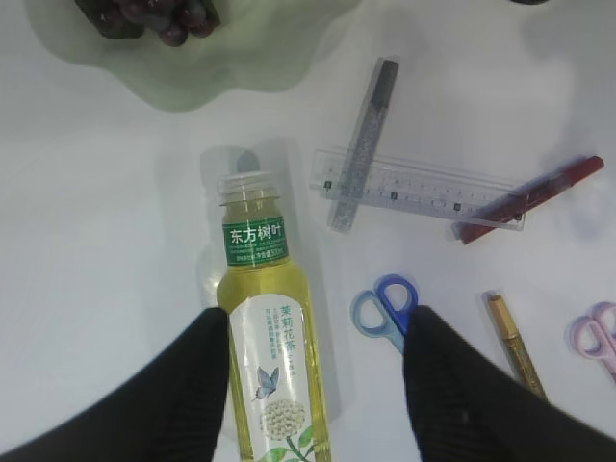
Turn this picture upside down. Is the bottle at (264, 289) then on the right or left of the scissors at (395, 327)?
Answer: right
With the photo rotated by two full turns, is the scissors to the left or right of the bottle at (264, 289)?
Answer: right
